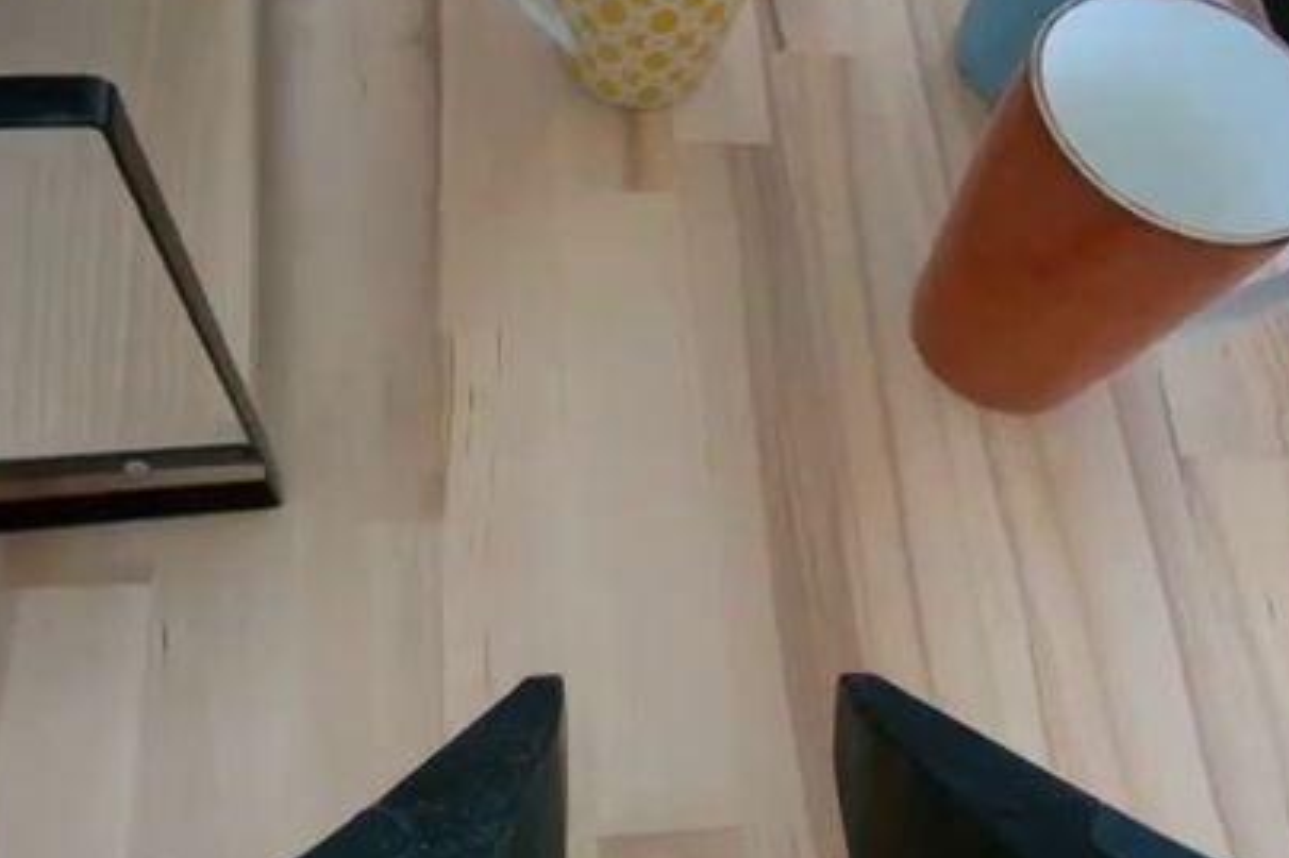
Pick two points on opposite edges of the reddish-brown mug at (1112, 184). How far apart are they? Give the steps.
Physical size ≈ 9.9 cm
Edge pixels: (1044, 25), (1173, 327)
Size in the image = √((1173 − 1044)² + (327 − 25)²) = 328 px
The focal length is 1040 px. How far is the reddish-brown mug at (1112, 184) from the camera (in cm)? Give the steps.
Distance from the camera = focal length × physical size / size in the image = 1040 × 9.9 / 328 = 31.4 cm
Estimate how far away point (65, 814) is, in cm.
30.2
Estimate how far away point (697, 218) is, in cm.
40.7
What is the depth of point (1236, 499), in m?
0.391
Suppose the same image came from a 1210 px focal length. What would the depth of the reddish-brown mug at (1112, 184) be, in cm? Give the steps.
Distance from the camera = focal length × physical size / size in the image = 1210 × 9.9 / 328 = 36.5 cm
